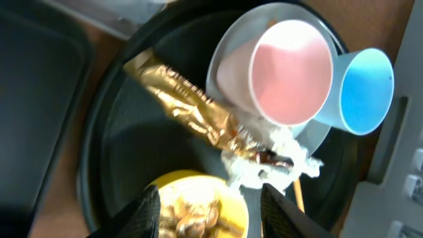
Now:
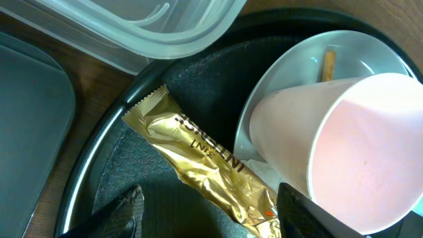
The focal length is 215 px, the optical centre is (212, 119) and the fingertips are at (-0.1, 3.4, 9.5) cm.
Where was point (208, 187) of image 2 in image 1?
[189, 121]
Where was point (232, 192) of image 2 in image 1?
[207, 122]
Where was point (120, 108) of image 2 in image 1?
[119, 64]
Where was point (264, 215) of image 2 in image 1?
[231, 134]
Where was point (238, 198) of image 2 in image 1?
[212, 126]
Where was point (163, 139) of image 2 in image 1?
[154, 84]
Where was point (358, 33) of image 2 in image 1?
[290, 5]
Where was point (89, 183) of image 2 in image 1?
[98, 126]
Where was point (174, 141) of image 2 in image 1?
[161, 86]
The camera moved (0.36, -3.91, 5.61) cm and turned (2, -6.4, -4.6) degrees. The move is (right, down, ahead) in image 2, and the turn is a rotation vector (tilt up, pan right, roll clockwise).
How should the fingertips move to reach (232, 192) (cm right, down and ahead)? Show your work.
In image 1: (207, 122)
Lens distortion: small
Without the rotation = (207, 122) rotated by (-2, 6.4, 4.6) degrees = (231, 130)
Shift in y = 130 − 192 = -62 px
Pixels from centre = 130 − 119 = 11 px
Depth = (focal length × move down − pixels from centre × move ahead) / shift = (215 × (-3.91) − 11 × 5.61) / (-62) = (-840.65 − 61.71) / (-62) = -902.36 / (-62) = 14.6 cm
Right of the camera = (x − centre x) × depth / focal length = (232 − 212) × 14.6 / 215 = 1.4 cm
Down from the camera = (y − centre y) × depth / focal length = (192 − 119) × 14.6 / 215 = 5.0 cm
From the fingertips = (right, down, depth) − fingertips = (1.4, 5.0, 14.6) − (-0.1, 3.4, 9.5) = (1.5, 1.6, 5.1) cm
Between the fingers? no
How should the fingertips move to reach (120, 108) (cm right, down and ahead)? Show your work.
In image 1: (119, 64)
Lens distortion: small
Without the rotation = (119, 64) rotated by (-2, 6.4, 4.6) degrees = (151, 68)
Shift in y = 68 − 108 = -40 px
Pixels from centre = 68 − 119 = -51 px
Depth = (focal length × move down − pixels from centre × move ahead) / shift = (215 × (-3.91) − (-51) × 5.61) / (-40) = (-840.65 − (-286.11)) / (-40) = -554.54 / (-40) = 13.9 cm
Right of the camera = (x − centre x) × depth / focal length = (120 − 212) × 13.9 / 215 = -5.9 cm
Down from the camera = (y − centre y) × depth / focal length = (108 − 119) × 13.9 / 215 = -0.7 cm
From the fingertips = (right, down, depth) − fingertips = (-5.9, -0.7, 13.9) − (-0.1, 3.4, 9.5) = (-5.8, -4.1, 4.4) cm
Between the fingers? no
